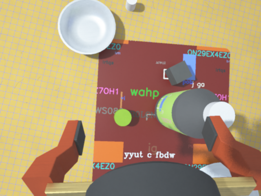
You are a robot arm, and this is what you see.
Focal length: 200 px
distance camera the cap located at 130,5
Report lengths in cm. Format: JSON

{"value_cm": 36.2}

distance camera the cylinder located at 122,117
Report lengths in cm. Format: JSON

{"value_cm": 35.1}

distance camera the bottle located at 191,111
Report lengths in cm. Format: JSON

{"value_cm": 24.4}

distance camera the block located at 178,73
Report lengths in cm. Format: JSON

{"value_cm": 35.8}

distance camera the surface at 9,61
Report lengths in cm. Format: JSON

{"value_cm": 36.0}

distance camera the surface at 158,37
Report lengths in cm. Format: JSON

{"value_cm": 39.1}

